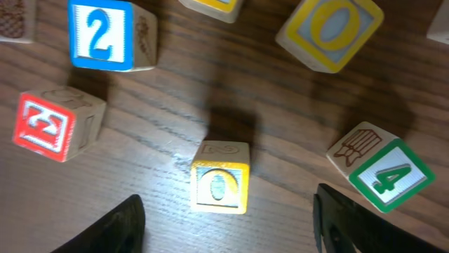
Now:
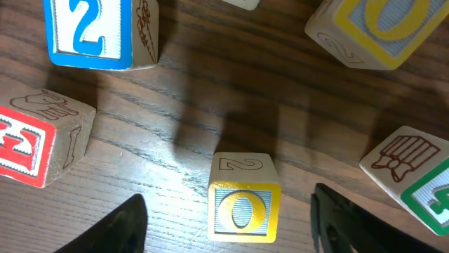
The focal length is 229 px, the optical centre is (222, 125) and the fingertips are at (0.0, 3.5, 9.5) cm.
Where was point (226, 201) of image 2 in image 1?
[205, 177]
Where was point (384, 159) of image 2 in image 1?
[343, 148]
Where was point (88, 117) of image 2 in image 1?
[100, 108]
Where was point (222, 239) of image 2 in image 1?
[203, 210]
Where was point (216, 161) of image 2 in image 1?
[201, 147]
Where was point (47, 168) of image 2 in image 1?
[67, 146]
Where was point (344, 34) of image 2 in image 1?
[294, 45]
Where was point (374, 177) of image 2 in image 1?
[335, 165]
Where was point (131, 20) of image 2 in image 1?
[132, 33]
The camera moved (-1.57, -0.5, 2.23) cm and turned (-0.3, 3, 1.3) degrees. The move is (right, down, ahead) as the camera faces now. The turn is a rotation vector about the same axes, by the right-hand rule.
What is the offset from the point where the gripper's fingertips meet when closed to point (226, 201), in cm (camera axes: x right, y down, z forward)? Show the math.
Same point in image 1: (205, 177)
Lens distortion: small
Without the rotation = (205, 177) rotated by (0.3, -3, -1.3) degrees = (194, 177)
Parallax in x = 194 - 226 = -32 px
Pixels from centre = 194 - 222 = -28 px
Depth = (focal length · move right - pixels from centre · move ahead) / parallax = (229 · (-1.57) - (-28) · 2.23) / (-32) = (-359.53 - (-62.44)) / (-32) = -297.09 / (-32) = 9.3 cm
Right of the camera = (x - centre x) · depth / focal length = (226 - 222) · 9.3 / 229 = 0.2 cm
Down from the camera = (y - centre y) · depth / focal length = (201 - 125) · 9.3 / 229 = 3.1 cm
From the fingertips = (right, down, depth) - fingertips = (0.2, 3.1, 9.3) - (0.0, 3.5, 9.5) = (0.2, -0.4, -0.2) cm
Between the fingers? yes
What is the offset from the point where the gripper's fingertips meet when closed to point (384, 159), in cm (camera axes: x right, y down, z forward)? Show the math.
Same point in image 1: (343, 148)
Lens distortion: small
Without the rotation = (343, 148) rotated by (0.3, -3, -1.3) degrees = (328, 144)
Parallax in x = 328 - 384 = -56 px
Pixels from centre = 328 - 222 = 106 px
Depth = (focal length · move right - pixels from centre · move ahead) / parallax = (229 · (-1.57) - 106 · 2.23) / (-56) = (-359.53 - 236.38) / (-56) = -595.91 / (-56) = 10.6 cm
Right of the camera = (x - centre x) · depth / focal length = (384 - 222) · 10.6 / 229 = 7.5 cm
Down from the camera = (y - centre y) · depth / focal length = (159 - 125) · 10.6 / 229 = 1.6 cm
From the fingertips = (right, down, depth) - fingertips = (7.5, 1.6, 10.6) - (0.0, 3.5, 9.5) = (7.5, -1.9, 1.1) cm
Between the fingers? no
